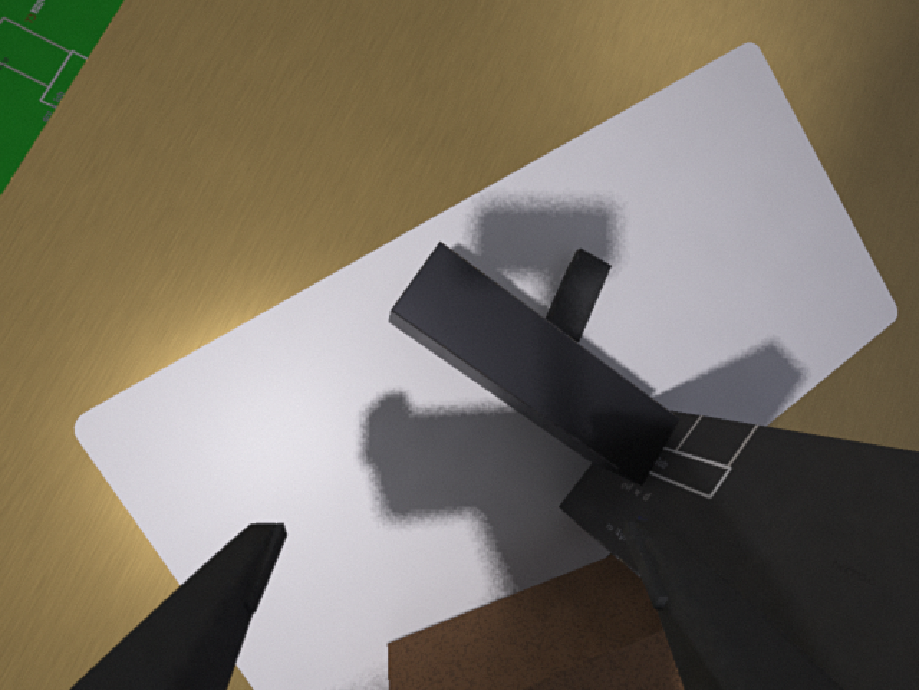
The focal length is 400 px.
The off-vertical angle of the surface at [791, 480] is 0 deg.
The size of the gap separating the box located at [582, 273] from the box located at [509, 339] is 0.012 metres.
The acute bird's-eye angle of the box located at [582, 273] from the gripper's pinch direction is 65 deg.
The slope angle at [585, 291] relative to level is 0 deg.
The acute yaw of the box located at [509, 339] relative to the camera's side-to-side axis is 34 deg.
